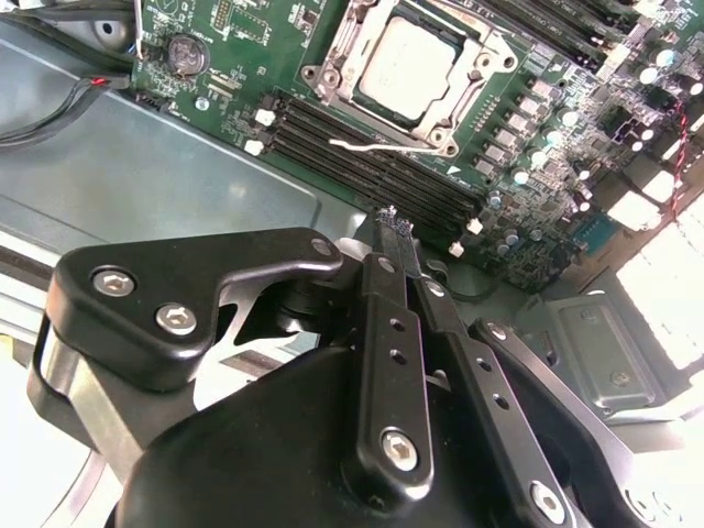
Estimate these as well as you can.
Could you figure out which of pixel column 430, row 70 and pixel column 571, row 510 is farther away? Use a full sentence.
Between pixel column 430, row 70 and pixel column 571, row 510, the object deeper in the scene is pixel column 430, row 70.
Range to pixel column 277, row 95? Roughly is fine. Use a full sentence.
From the lens, pixel column 277, row 95 is about 256 millimeters away.
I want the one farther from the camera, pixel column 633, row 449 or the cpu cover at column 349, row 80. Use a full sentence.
In this photo, of pixel column 633, row 449 and the cpu cover at column 349, row 80, the more distant one is the cpu cover at column 349, row 80.
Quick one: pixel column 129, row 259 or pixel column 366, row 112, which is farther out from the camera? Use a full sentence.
Checking pixel column 366, row 112 against pixel column 129, row 259, the farther from the camera turns out to be pixel column 366, row 112.
